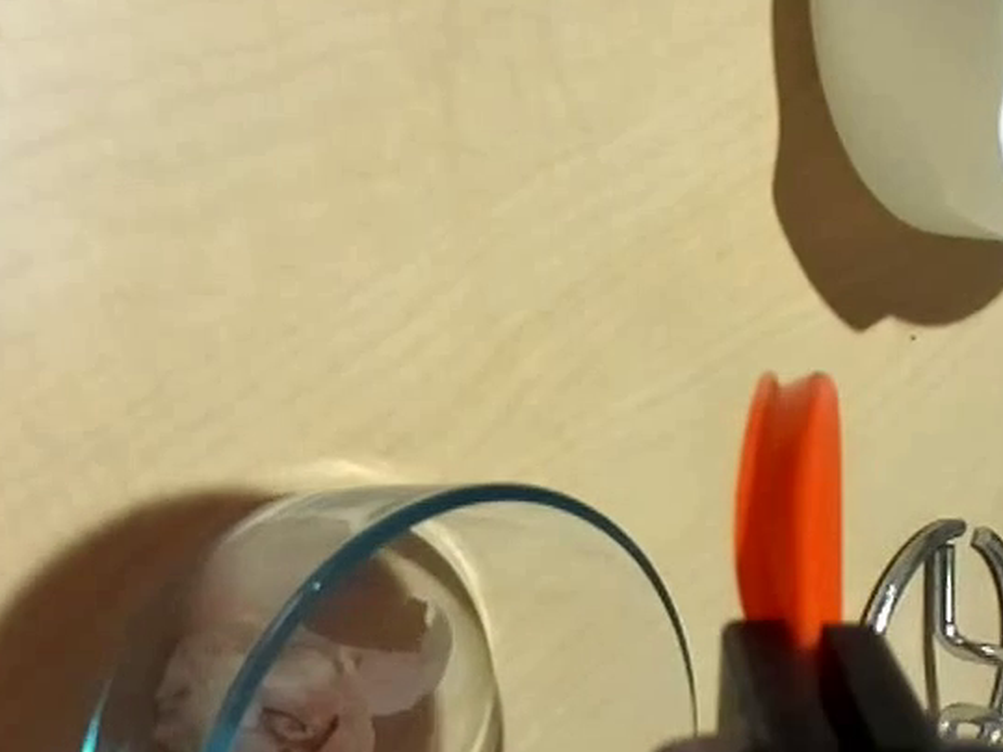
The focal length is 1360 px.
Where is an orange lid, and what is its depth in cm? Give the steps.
Location: (792, 479)
Endpoints: (736, 511), (840, 511)
Apparent span = 840 − 736 = 104 px
True span ≈ 1.3 cm
Depth = focal length × true span / apparent span = 1360 × 1.3 / 104 = 17.0 cm
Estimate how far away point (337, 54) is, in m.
0.337
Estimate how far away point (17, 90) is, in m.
0.285
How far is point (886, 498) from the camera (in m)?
0.553
